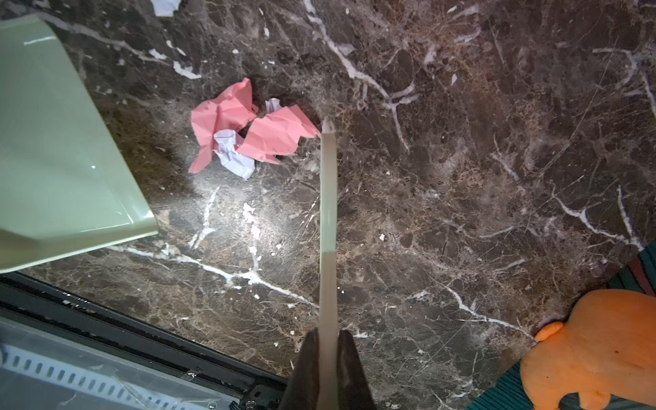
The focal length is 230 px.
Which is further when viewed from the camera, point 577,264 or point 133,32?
point 577,264

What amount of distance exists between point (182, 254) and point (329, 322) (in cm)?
21.5

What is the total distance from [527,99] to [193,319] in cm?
41.5

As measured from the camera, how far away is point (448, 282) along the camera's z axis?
0.290m

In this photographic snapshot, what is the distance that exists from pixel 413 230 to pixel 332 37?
0.194 metres

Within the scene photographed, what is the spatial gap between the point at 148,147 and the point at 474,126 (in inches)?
12.04

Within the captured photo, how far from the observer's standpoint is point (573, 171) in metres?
0.256

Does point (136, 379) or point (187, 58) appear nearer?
point (187, 58)

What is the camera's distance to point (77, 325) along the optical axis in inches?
10.02

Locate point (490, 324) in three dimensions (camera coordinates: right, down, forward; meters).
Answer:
(0.232, 0.146, 0.323)

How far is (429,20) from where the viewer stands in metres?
0.194

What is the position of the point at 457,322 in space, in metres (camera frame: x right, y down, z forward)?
(0.180, 0.140, 0.314)

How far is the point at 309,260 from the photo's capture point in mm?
259

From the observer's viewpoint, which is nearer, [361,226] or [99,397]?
[361,226]

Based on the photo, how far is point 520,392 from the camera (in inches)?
15.30

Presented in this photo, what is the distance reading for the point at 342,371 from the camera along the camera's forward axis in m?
0.072

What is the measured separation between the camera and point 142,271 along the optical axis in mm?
242

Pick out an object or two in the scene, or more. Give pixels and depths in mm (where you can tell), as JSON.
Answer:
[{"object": "paper scraps", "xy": [253, 132], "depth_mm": 181}, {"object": "thin pale sweeper", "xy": [328, 195]}]
